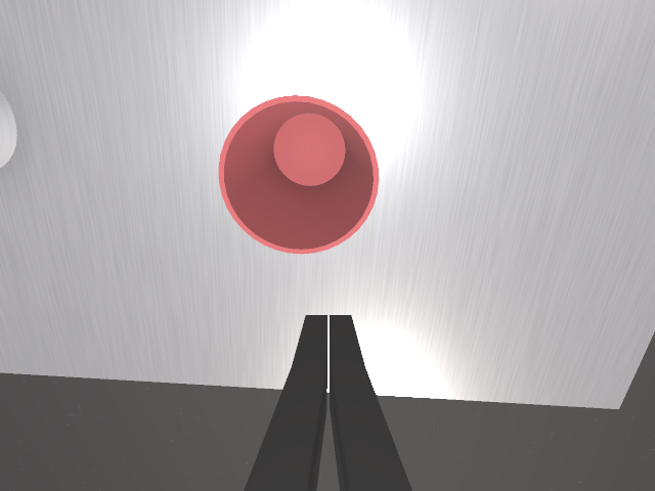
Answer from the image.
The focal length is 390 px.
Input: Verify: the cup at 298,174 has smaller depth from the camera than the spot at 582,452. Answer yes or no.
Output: yes
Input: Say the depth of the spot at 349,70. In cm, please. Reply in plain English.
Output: I'd say 28.8 cm.
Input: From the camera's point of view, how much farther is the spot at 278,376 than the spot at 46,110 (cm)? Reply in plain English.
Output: I'd say 9.7 cm.
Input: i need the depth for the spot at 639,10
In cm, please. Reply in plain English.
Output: Depth: 27.0 cm.
